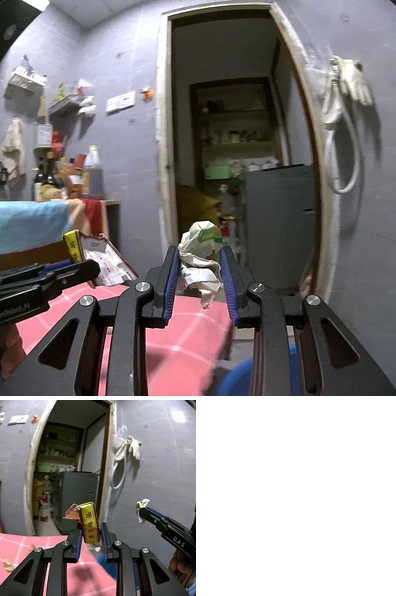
Prompt: Of the two, the spot at pixel <40, 525> and the spot at pixel <25, 503>, which one is farther back?
Response: the spot at pixel <40, 525>

Prompt: hey which is further back, the spot at pixel <69, 457> or the spot at pixel <54, 474>
Response: the spot at pixel <69, 457>

Prompt: Which one is more distant from the lens: the spot at pixel <137, 468> or the spot at pixel <20, 520>?
Response: the spot at pixel <137, 468>

Prompt: Work out how far the spot at pixel <30, 528> is from the camera's viewpoint. Give it in mm. A rough figure will do. Write numbers in words.
Response: five hundred seventy-three millimetres

Prompt: What is the direct line distance between the spot at pixel <137, 468> and the spot at pixel <25, 503>, in mm? A rough figure will do. Write numbers in words.
Response: nine hundred seventy millimetres

Prompt: Give an estimate of the distance between the spot at pixel <40, 525> and the spot at pixel <30, 528>. Give it in mm. A rough figure will do. Write numbers in words.
Response: seven hundred ninety-six millimetres

Prompt: Distance from the spot at pixel <20, 520> to the spot at pixel <54, 474>, in mm? A rough figure will do. Write numbers in words.
Response: one thousand eighty-three millimetres

